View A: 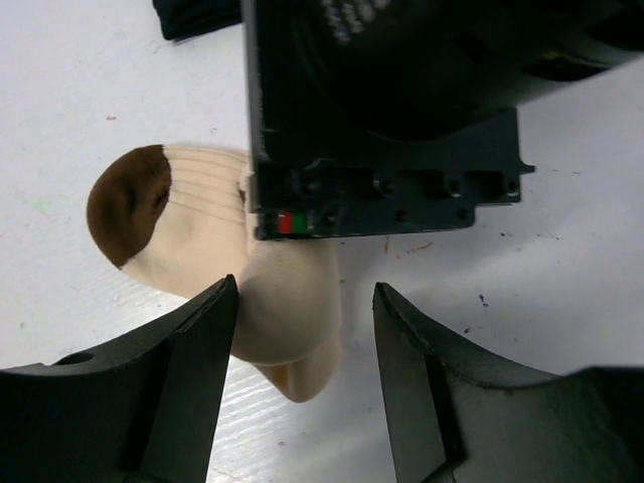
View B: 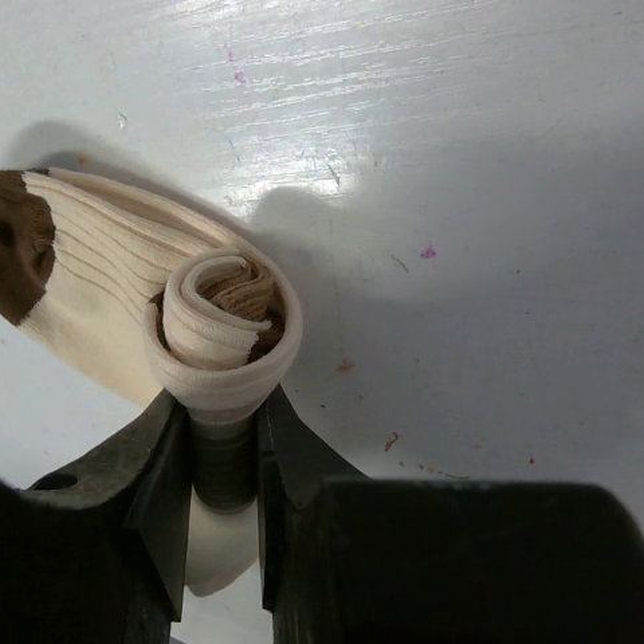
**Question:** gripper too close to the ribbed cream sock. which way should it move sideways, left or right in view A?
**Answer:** right

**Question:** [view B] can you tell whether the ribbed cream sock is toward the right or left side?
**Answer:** left

